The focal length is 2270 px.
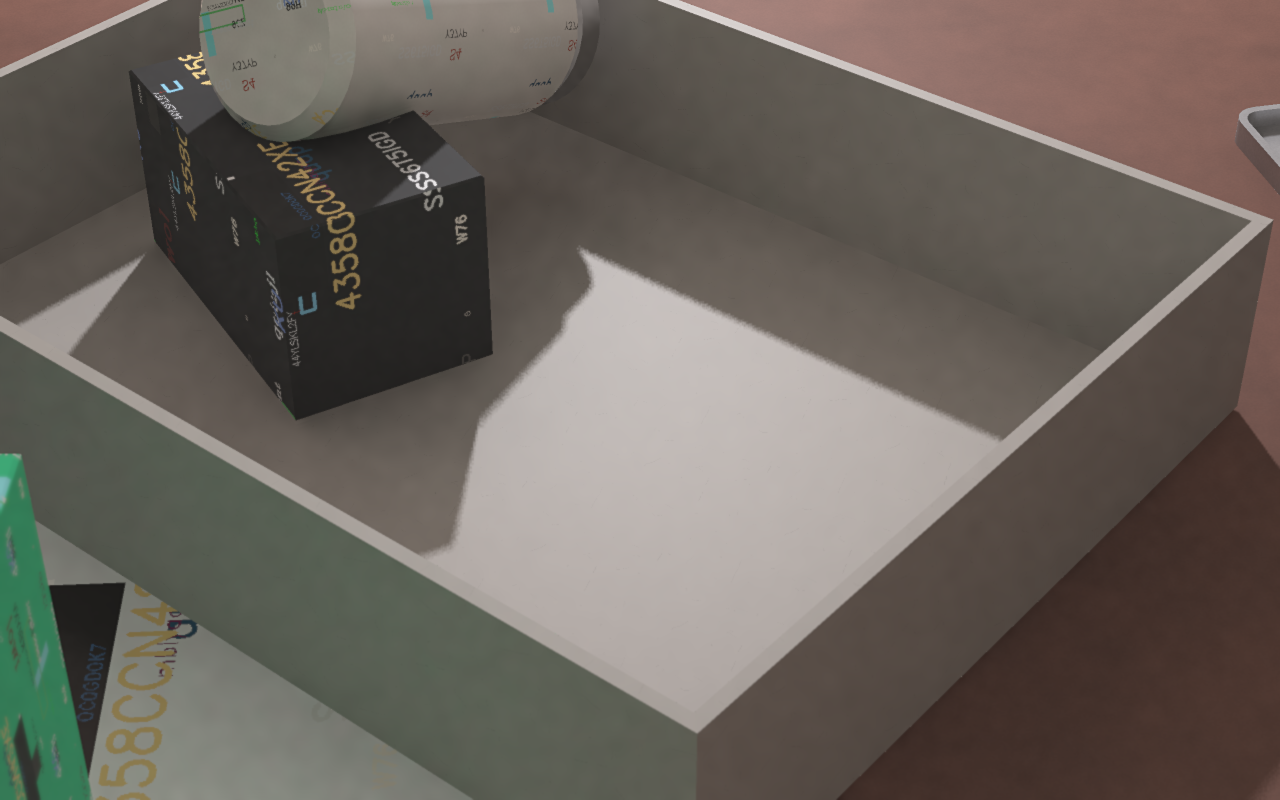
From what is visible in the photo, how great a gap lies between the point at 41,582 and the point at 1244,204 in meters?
0.591

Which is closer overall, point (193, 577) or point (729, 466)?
point (193, 577)

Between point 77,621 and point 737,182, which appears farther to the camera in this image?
point 737,182

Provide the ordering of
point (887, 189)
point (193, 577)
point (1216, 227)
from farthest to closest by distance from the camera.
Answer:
point (887, 189)
point (1216, 227)
point (193, 577)

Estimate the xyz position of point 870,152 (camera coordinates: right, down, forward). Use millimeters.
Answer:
(84, -90, 823)

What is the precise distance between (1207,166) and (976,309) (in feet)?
0.494

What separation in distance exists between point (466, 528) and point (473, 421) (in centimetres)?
5.6

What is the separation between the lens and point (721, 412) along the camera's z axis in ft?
2.521

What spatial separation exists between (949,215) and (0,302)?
344 millimetres

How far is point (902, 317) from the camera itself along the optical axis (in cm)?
81.4

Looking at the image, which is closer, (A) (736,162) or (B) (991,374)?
(B) (991,374)

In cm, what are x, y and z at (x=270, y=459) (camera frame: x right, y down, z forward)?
(-12.2, 2.0, 74.8)

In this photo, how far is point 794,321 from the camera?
2.663 feet

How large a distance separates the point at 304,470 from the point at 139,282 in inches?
5.25

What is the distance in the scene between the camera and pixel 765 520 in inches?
28.44

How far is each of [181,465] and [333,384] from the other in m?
0.122

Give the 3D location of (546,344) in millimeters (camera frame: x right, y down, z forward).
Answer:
(-33, -20, 800)

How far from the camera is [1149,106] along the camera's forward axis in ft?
3.103

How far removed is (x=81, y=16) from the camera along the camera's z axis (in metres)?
1.012

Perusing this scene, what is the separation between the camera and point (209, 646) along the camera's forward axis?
68.0 centimetres

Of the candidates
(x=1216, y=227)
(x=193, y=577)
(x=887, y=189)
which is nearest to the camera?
(x=193, y=577)

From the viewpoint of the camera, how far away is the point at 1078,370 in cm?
78.8

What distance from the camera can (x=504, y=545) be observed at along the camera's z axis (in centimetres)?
71.3
